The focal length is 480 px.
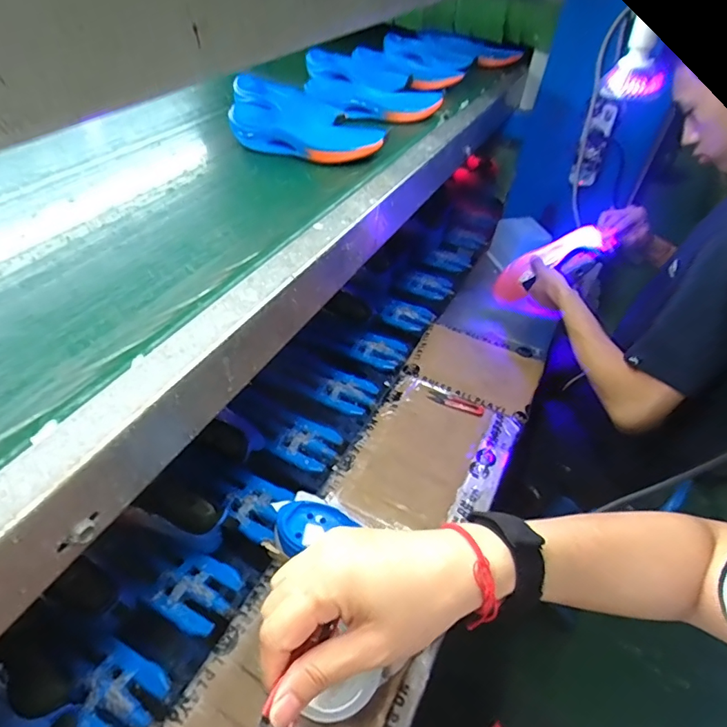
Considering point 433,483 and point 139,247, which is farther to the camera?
point 433,483

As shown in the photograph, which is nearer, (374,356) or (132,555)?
(132,555)

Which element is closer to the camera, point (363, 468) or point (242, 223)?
point (242, 223)

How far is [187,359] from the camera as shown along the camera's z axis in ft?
1.282

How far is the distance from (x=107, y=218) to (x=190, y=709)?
0.556m

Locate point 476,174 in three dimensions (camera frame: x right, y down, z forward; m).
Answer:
(0.380, -0.633, 1.614)

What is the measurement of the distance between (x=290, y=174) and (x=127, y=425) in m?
0.445

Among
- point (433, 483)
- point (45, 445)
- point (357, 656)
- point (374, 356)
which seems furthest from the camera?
point (374, 356)

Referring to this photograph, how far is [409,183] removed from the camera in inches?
27.04

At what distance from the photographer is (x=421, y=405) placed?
0.863 m

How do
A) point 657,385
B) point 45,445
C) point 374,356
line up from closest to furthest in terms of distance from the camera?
point 45,445 < point 657,385 < point 374,356

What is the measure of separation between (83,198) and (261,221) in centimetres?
22.2

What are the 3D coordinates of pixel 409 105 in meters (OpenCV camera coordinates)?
(0.080, -0.449, 0.837)

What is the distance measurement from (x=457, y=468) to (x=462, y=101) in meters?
0.706

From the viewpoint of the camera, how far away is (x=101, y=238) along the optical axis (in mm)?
515

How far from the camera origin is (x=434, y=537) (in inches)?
10.91

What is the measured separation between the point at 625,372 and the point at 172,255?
2.054 feet

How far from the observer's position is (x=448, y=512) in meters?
0.724

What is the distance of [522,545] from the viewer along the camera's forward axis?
0.885 feet

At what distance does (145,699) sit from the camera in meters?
0.569

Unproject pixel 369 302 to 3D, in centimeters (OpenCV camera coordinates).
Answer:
(1.4, -14.1, 111.0)

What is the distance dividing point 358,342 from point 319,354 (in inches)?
3.55

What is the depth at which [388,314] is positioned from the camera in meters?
1.105
